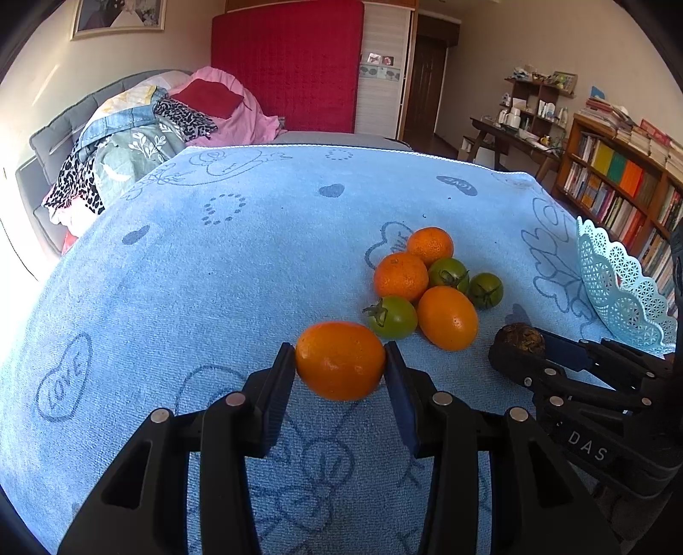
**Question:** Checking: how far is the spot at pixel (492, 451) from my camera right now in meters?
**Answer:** 0.061 m.

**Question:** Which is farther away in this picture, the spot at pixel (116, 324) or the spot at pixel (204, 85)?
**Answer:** The spot at pixel (204, 85) is farther.

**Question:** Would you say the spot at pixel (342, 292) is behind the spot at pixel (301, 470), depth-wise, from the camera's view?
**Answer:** Yes.

